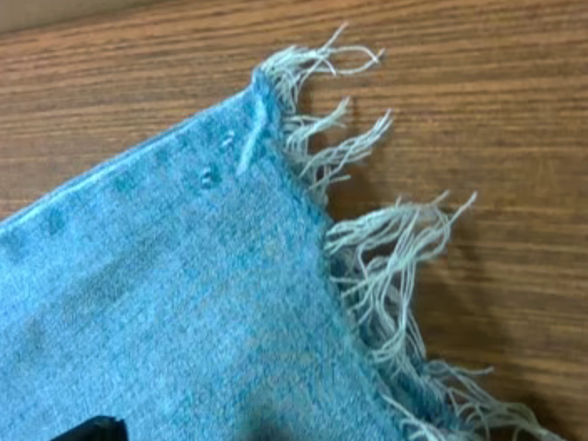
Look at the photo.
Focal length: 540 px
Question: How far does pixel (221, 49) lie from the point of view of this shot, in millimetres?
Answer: 167

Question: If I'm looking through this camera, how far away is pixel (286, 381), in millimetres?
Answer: 123

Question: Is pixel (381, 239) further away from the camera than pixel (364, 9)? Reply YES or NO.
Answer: NO

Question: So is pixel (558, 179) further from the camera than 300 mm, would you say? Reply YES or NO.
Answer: NO

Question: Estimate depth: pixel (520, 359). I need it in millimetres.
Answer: 109

